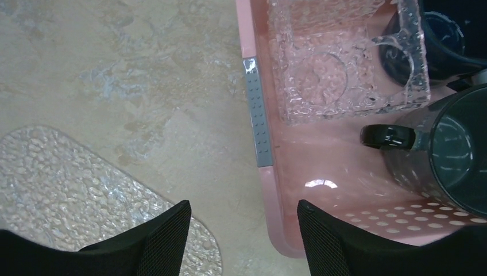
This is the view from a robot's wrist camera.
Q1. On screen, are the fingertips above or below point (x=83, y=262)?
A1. Above.

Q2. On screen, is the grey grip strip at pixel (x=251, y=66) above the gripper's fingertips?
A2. Yes.

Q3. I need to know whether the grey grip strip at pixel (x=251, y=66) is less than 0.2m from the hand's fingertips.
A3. Yes.

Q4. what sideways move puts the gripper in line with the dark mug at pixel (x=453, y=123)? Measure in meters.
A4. 0.191m to the right.

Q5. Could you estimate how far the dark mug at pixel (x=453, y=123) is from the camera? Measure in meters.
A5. 0.224m.

